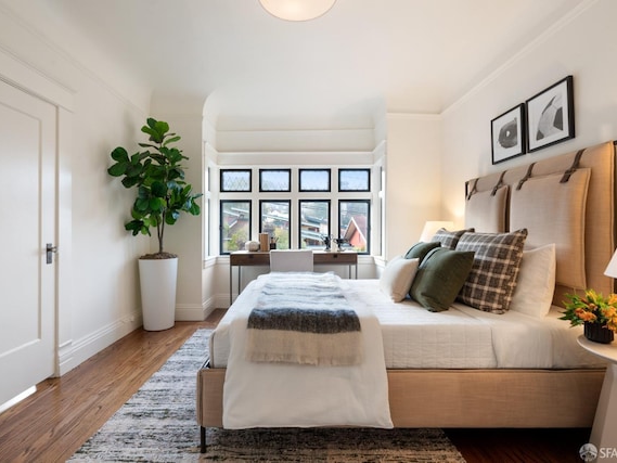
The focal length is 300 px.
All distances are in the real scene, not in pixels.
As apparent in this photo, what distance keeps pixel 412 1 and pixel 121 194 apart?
315 cm

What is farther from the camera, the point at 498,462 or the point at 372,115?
the point at 372,115

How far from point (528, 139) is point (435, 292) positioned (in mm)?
1497

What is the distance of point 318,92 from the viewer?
3621 mm

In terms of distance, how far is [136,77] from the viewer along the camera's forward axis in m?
3.21

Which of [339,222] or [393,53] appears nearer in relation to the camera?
[393,53]

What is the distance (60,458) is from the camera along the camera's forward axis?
4.86 ft

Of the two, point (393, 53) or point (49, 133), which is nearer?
point (49, 133)

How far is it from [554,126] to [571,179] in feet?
1.66

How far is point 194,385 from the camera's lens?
7.12 feet

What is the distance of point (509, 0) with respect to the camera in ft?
6.98

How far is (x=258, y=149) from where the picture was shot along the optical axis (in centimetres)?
450

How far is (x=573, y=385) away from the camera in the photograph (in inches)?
59.5

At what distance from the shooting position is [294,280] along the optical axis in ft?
8.09

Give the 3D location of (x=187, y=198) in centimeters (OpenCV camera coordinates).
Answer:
(-136, -36, 336)

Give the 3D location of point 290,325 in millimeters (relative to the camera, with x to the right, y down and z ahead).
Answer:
(-93, 471, 1498)

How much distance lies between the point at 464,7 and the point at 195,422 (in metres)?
3.35

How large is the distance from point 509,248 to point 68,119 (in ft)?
10.9

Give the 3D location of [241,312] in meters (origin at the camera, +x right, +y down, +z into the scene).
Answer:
(-0.36, 0.44, 1.61)

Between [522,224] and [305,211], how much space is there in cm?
297

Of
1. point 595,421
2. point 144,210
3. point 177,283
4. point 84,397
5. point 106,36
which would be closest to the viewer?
point 595,421

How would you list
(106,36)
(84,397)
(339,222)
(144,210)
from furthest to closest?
(339,222) > (144,210) > (106,36) > (84,397)

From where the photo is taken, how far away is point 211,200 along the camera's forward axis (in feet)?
14.3
